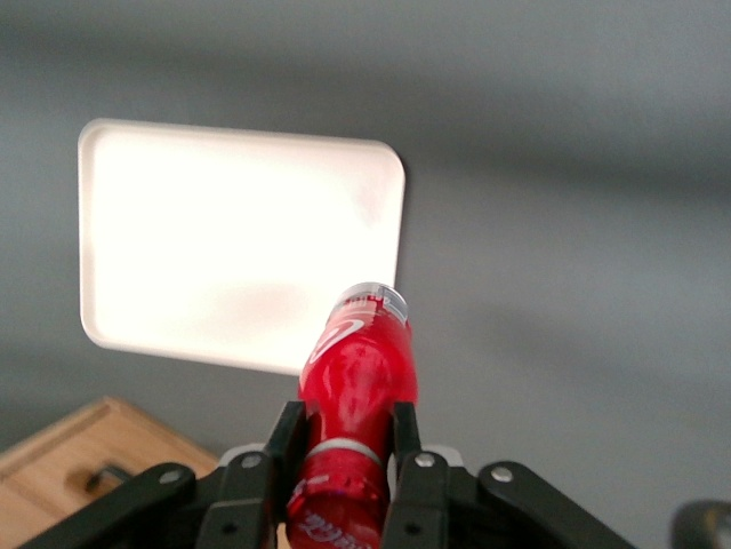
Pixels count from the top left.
Which is the far one, the spot at <467, 95> or the bottle at <356, 383>?
The spot at <467, 95>.
depth of the spot at <659, 166>
17.7 inches.
How far off is the spot at <474, 213> from whoever took this picture?
18.6 inches.
depth from camera for the spot at <254, 169>
19.2 inches.
If I'm looking through this camera, how far away is the spot at <410, 70>?
18.0 inches.
